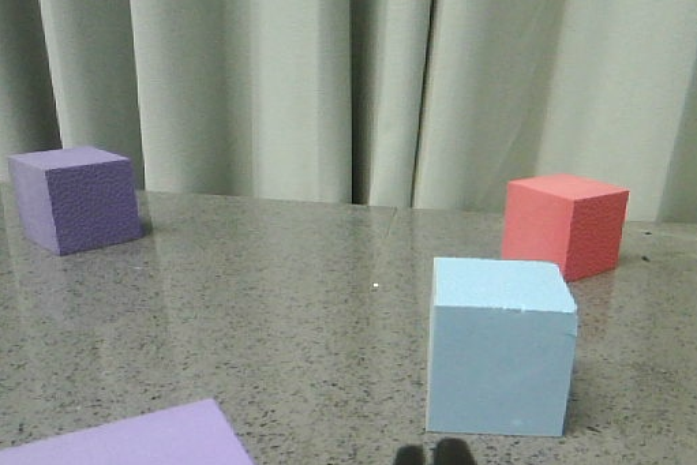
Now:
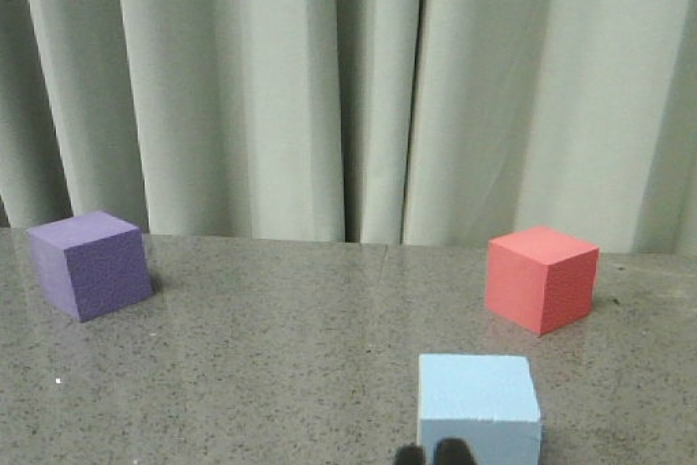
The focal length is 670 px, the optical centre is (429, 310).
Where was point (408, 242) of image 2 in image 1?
[419, 205]
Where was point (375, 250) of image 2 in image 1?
[384, 211]
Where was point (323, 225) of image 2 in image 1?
[329, 187]
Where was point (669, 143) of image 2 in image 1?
out of view
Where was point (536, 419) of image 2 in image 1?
[572, 312]
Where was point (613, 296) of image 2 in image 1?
[641, 254]
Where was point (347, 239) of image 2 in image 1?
[354, 202]
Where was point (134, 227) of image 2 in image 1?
[124, 158]
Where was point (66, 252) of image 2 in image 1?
[47, 174]
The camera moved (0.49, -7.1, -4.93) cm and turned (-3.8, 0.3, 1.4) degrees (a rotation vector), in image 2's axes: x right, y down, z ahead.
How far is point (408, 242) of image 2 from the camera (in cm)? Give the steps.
In image 1: (419, 205)
Lens distortion: small
With the camera's turn undone = (419, 205) rotated by (3.8, -0.3, -1.4) degrees = (412, 159)
Shift in y = 159 - 242 = -83 px
Pixels from centre = 159 - 310 = -151 px
Depth = (focal length · move down - pixels from centre · move ahead) / shift = (670 · (-7.1) - (-151) · (-4.93)) / (-83) = (-4757 - 744.43) / (-83) = -5501.43 / (-83) = 66.3 cm
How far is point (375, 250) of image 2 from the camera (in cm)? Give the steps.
In image 1: (384, 211)
Lens distortion: small
With the camera's turn undone = (384, 211) rotated by (3.8, -0.3, -1.4) degrees = (377, 166)
Shift in y = 166 - 250 = -84 px
Pixels from centre = 166 - 310 = -144 px
Depth = (focal length · move down - pixels from centre · move ahead) / shift = (670 · (-7.1) - (-144) · (-4.93)) / (-84) = (-4757 - 709.92) / (-84) = -5466.92 / (-84) = 65.1 cm
